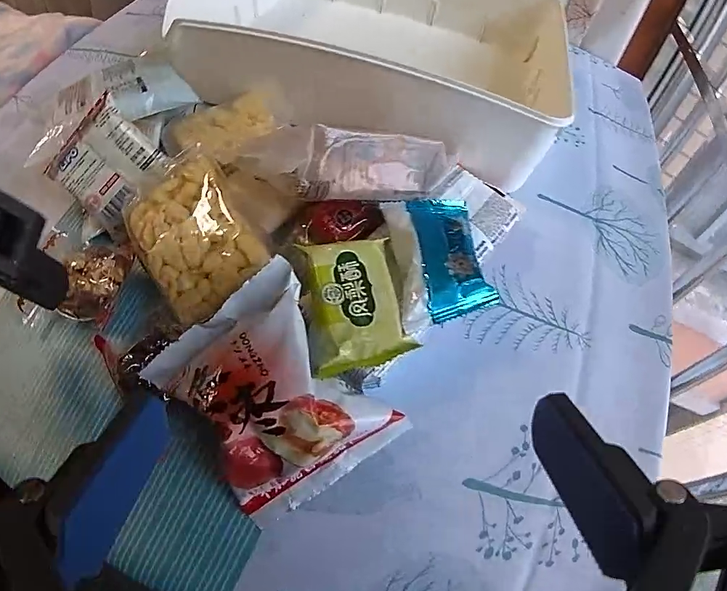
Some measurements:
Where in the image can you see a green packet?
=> (359,304)
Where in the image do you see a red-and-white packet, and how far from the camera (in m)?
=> (266,399), 0.189 metres
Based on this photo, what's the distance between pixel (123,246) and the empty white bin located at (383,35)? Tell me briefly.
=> Just about 0.352 metres.
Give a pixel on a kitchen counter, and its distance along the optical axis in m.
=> I can't answer that: there isn't a kitchen counter in the photo.
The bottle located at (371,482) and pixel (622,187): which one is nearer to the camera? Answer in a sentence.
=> I can't tell, because I don't see any bottle.
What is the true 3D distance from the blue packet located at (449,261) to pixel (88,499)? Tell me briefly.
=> 0.190 metres or so.
